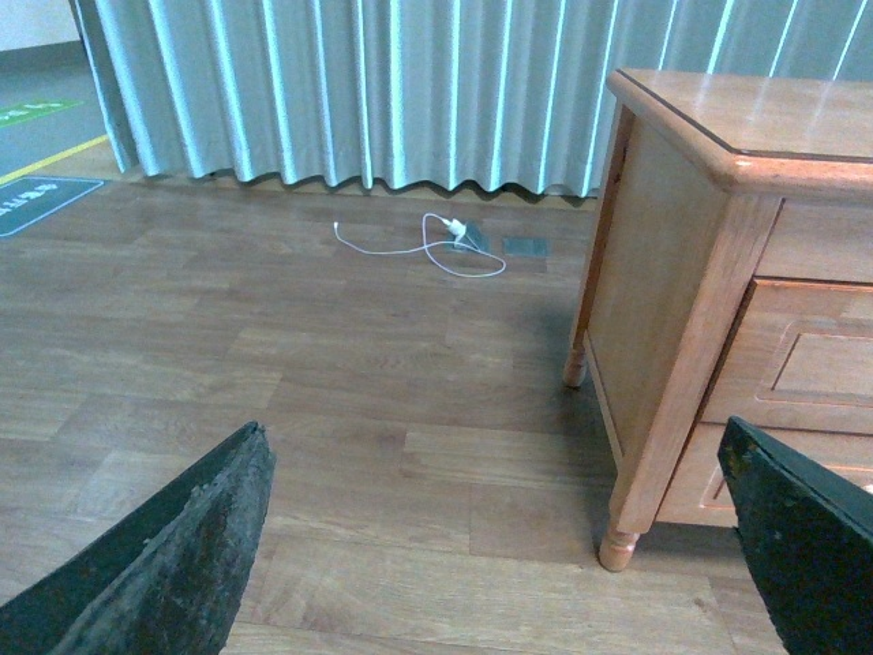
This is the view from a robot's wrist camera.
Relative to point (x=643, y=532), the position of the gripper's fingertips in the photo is higher.
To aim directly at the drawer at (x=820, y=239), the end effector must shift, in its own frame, down.
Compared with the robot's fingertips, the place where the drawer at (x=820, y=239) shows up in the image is higher.
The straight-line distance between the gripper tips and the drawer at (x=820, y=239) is 423 millimetres.
